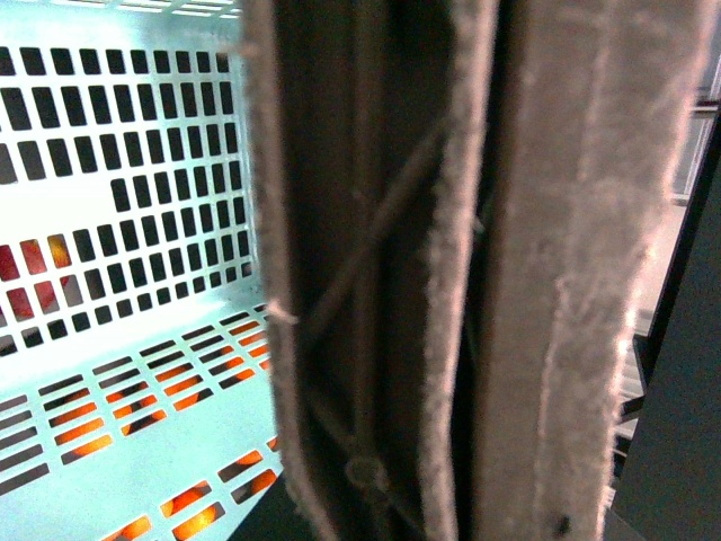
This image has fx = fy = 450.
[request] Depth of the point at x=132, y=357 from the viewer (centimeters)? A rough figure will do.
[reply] The point at x=132, y=357 sits about 30cm away.
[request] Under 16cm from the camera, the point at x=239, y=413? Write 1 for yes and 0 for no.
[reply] 0
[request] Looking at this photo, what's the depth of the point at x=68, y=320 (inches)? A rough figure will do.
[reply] About 11in from the camera.
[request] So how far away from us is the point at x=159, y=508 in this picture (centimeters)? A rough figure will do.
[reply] It's roughly 20cm from the lens.
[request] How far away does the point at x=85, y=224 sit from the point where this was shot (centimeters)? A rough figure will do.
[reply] It's about 27cm away.
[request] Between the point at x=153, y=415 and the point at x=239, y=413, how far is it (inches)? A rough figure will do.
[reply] About 2in apart.
